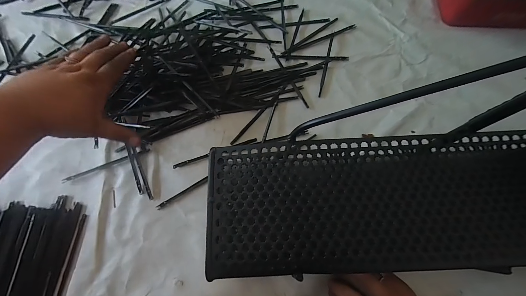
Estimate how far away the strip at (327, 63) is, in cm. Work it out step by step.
Endpoints: (333, 36), (318, 96)
Physical span: about 10.8 cm
Apparent span = sqrt((333 - 318)^2 + (96 - 36)^2) = 62 px
Focal length: about 230 px
Depth = focal length * physical span / apparent span = 230 * 10.8 / 62 = 40.1 cm
